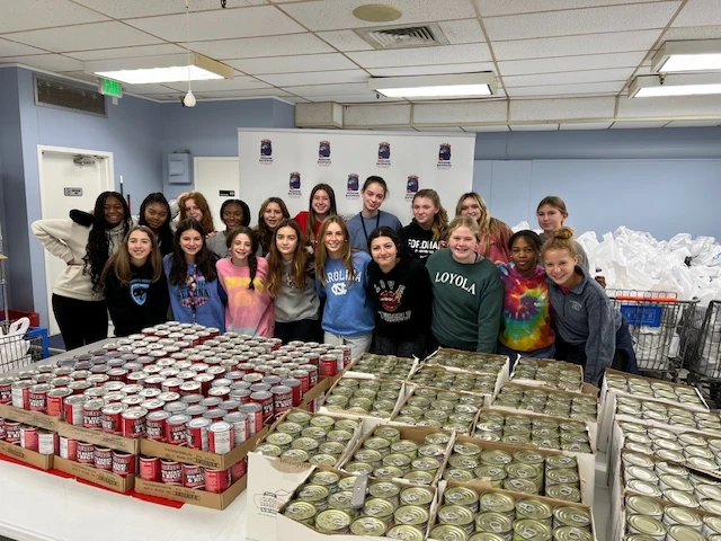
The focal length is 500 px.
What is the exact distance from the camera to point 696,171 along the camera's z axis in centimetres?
795

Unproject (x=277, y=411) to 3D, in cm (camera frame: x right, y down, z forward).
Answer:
(-29, 50, 179)

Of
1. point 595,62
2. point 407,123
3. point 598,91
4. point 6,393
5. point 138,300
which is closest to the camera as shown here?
point 6,393

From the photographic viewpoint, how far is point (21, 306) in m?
5.71

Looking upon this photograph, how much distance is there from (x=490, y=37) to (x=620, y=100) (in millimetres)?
3744

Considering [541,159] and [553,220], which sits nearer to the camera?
[553,220]

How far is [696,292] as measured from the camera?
4344 millimetres

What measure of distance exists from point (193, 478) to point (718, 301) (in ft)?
13.5

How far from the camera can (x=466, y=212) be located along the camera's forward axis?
3740 mm

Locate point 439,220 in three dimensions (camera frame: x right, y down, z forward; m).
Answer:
(0.60, -0.38, 3.78)

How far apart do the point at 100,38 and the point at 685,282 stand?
535cm

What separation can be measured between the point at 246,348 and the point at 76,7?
9.56ft

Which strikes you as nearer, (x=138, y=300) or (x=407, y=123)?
(x=138, y=300)

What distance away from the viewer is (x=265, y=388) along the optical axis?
1.82m

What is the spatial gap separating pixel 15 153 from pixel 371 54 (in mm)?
3947

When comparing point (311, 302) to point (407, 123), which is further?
point (407, 123)

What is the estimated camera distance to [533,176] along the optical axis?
8641 millimetres

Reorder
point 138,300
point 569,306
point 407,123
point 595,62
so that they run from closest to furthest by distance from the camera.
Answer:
point 569,306, point 138,300, point 595,62, point 407,123

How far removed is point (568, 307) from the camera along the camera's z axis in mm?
2605

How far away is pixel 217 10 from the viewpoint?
3.55m

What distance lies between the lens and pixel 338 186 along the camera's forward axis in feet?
18.1

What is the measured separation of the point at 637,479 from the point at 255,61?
4830 mm

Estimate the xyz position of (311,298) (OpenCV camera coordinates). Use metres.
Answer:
(-0.32, 0.18, 3.29)
